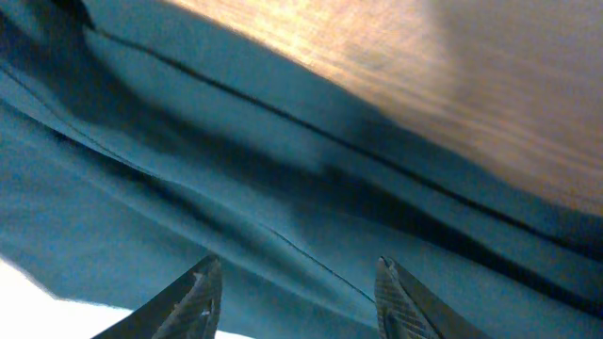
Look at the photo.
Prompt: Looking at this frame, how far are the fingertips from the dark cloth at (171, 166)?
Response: The distance from the fingertips to the dark cloth at (171, 166) is 127 millimeters.

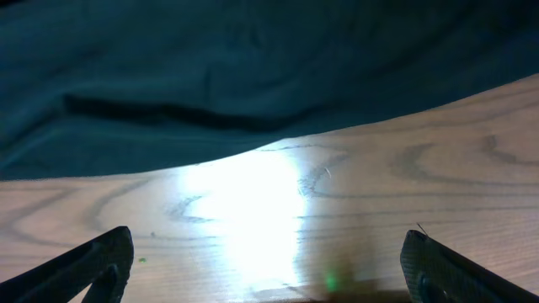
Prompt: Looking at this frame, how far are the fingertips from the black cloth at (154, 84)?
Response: The distance from the fingertips to the black cloth at (154, 84) is 191 millimeters.

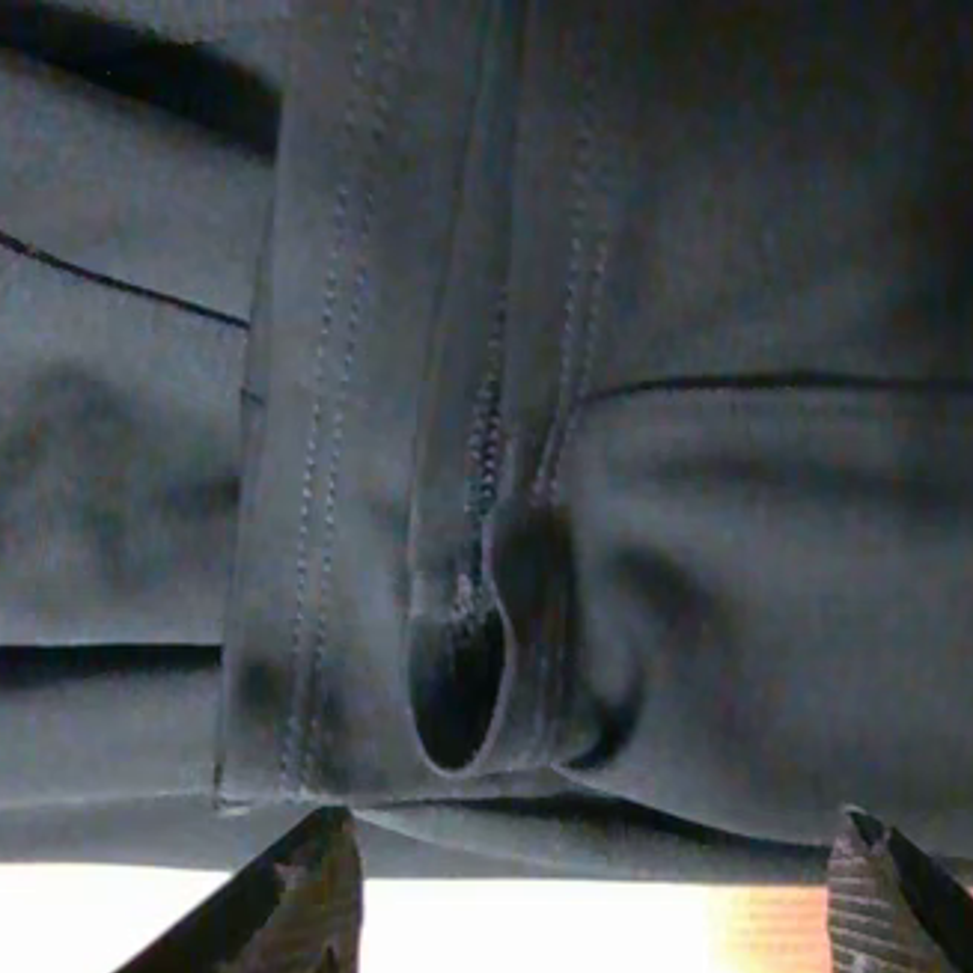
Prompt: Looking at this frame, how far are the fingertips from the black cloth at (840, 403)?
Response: The distance from the fingertips to the black cloth at (840, 403) is 69 millimeters.

